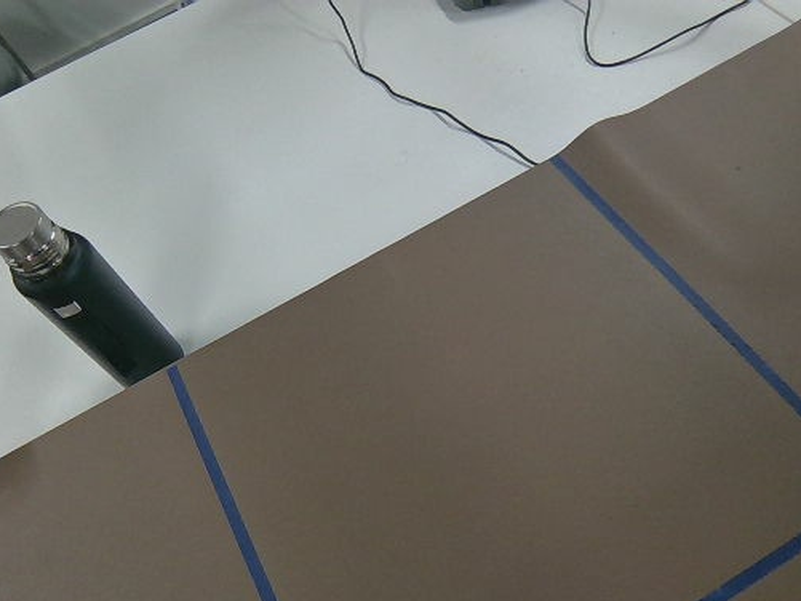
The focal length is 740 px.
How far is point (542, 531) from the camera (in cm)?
53.1
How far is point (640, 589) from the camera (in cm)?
50.2
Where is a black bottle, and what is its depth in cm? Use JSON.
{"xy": [88, 306], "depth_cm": 63.9}
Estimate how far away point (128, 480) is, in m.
0.61
